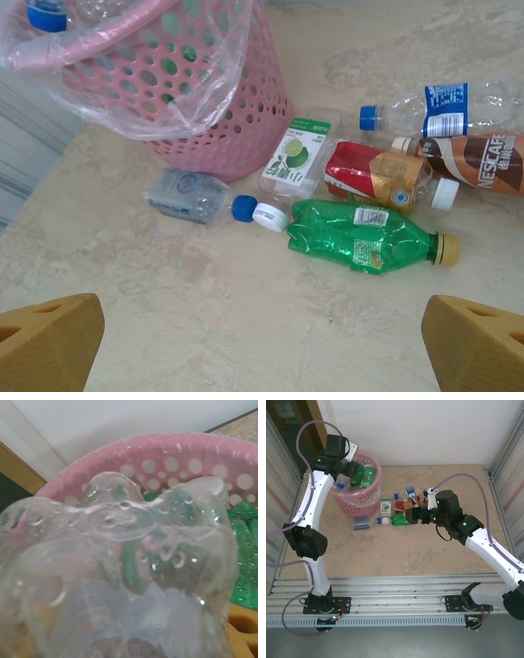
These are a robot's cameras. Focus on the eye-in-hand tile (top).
tool tip to the crushed green plastic bottle near (x=360, y=238) along axis = 20 centimetres
the crushed green plastic bottle near (x=360, y=238) side relative to gripper (left/right) = right
